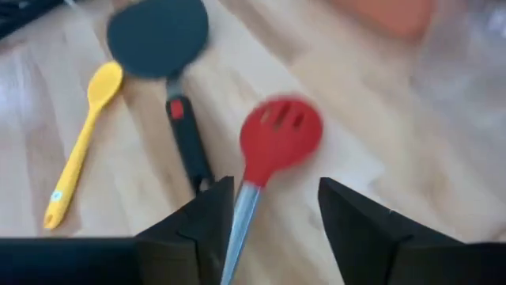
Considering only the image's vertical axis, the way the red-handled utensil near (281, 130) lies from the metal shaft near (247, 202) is up.
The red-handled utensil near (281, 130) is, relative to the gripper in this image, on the right.
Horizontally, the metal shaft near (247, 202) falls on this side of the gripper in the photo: left
